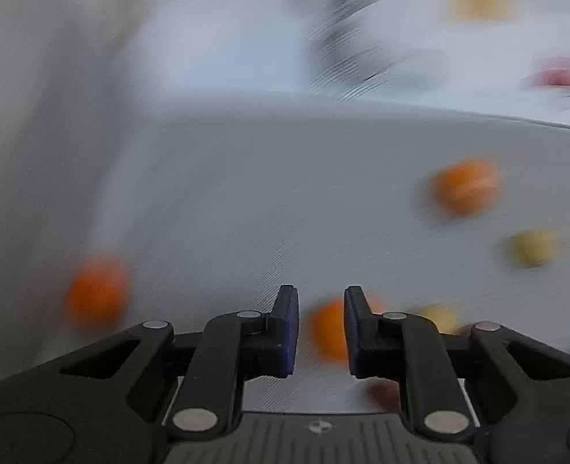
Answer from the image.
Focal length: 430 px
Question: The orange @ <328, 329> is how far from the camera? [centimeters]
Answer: 23.5cm

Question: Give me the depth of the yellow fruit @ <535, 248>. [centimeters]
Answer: 25.2cm

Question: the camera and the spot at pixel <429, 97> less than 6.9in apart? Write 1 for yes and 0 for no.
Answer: 0

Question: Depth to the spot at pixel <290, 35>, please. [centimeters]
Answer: 34.2cm

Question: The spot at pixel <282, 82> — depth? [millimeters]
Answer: 328mm

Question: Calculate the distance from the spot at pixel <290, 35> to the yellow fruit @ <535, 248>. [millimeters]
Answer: 258mm

